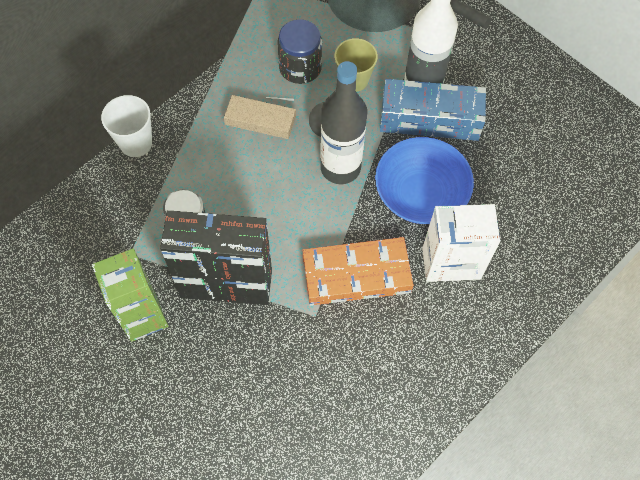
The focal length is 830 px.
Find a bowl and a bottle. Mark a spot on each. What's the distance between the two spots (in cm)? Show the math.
Bowl: pixel (423, 178), depth: about 153.1 cm
Bottle: pixel (343, 129), depth: about 135.4 cm
Offset in the image plane: about 16.6 cm
Depth offset = 153.1 - 135.4 = 17.7 cm
Straight-line distance = sqrt(offset in the image plane^2 + depth offset^2) = sqrt(16.6^2 + 17.7^2) = 24.3 cm
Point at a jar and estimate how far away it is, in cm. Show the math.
Pixel: (300, 51)
Edge pixels: (300, 19), (300, 83)
Apparent size = 83 - 19 = 64 px
True size: about 12.0 cm
Distance from the camera = focal length * true size / apparent size = 830 * 12.0 / 64 = 155.6 cm
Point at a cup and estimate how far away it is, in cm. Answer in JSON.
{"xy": [358, 56], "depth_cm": 160.0}
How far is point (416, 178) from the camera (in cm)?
153.0
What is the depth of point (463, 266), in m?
1.39
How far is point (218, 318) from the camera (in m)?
1.42
